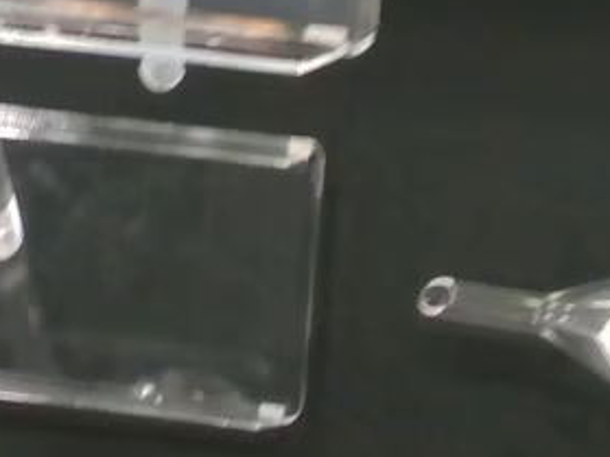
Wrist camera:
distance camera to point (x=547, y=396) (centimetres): 40.7
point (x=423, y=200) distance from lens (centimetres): 43.3
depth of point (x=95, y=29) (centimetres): 24.3
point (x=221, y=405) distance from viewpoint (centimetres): 39.6
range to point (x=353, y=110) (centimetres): 44.6
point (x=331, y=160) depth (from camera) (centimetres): 43.7
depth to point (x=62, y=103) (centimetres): 43.8
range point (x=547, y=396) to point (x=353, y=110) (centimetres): 11.1
